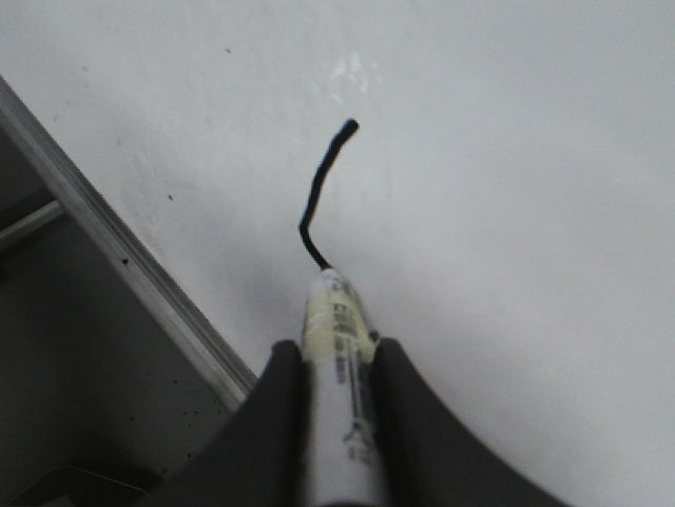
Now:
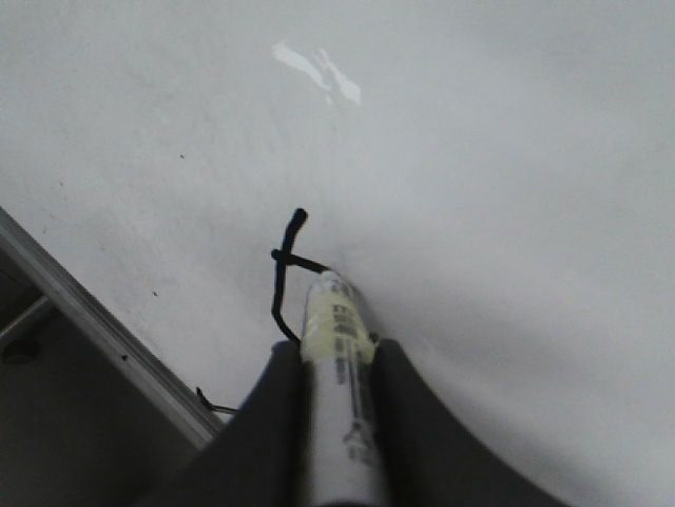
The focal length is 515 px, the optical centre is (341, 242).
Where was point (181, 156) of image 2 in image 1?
[227, 50]
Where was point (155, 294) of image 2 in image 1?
[170, 197]
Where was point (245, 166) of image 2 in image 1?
[297, 67]
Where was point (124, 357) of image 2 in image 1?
[125, 261]
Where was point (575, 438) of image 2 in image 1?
[610, 387]
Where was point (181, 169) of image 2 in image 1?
[225, 64]
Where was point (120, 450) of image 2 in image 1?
[70, 393]
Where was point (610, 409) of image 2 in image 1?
[655, 359]
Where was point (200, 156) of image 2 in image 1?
[249, 52]
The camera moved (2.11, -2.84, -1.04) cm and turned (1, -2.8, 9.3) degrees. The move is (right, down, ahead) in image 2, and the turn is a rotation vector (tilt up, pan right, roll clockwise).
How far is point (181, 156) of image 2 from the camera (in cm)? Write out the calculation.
Match in image 1: (227, 50)
Lens distortion: small
With the camera's turn undone = (227, 50) rotated by (-1, 2.8, -9.3) degrees = (225, 81)
Disparity in y = 81 - 156 = -75 px
Pixels from centre = 81 - 242 = -161 px
Depth = (focal length × move down - pixels from centre × move ahead) / disparity = (515 × (-2.84) - (-161) × (-1.04)) / (-75) = (-1462.6 - 167.44) / (-75) = -1630.04 / (-75) = 21.7 cm
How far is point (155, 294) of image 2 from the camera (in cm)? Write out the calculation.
Match in image 1: (170, 197)
Lens distortion: small
With the camera's turn undone = (170, 197) rotated by (-1, 2.8, -9.3) degrees = (193, 232)
Disparity in y = 232 - 294 = -62 px
Pixels from centre = 232 - 242 = -10 px
Depth = (focal length × move down - pixels from centre × move ahead) / disparity = (515 × (-2.84) - (-10) × (-1.04)) / (-62) = (-1462.6 - 10.4) / (-62) = -1473 / (-62) = 23.8 cm
